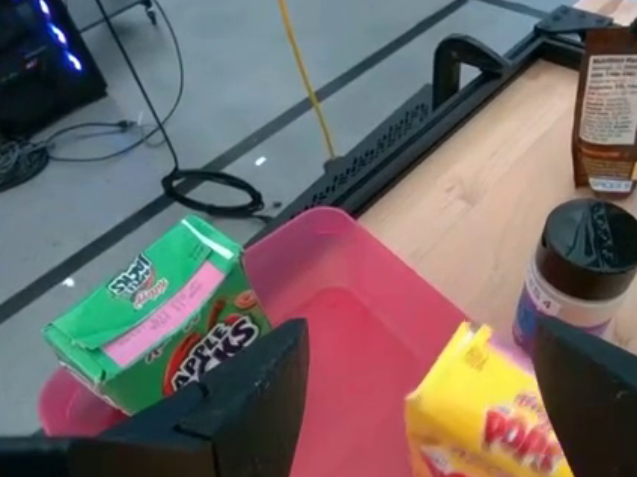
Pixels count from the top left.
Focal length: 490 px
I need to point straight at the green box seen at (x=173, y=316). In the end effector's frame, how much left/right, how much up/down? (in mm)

91 left, 38 down

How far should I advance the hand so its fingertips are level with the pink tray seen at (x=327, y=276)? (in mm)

209

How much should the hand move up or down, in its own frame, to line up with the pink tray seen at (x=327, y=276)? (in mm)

75 down

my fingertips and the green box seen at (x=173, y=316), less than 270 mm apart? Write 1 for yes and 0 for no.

1

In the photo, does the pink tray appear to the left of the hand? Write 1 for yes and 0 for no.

1

